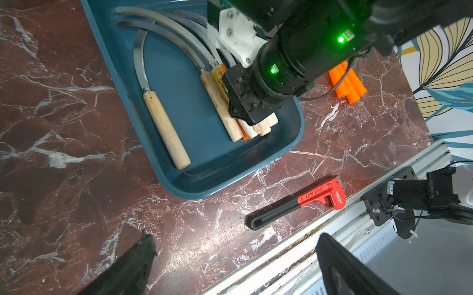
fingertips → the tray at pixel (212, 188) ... 5 inches
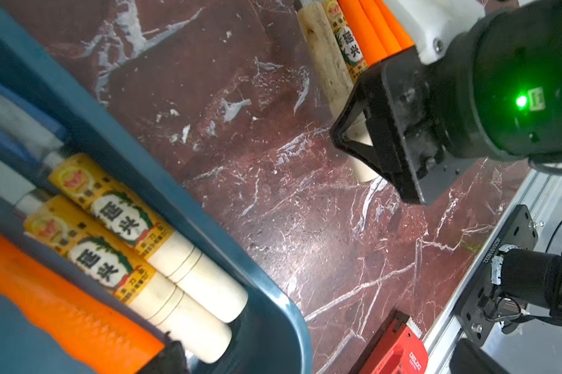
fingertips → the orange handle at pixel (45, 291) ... 6 inches
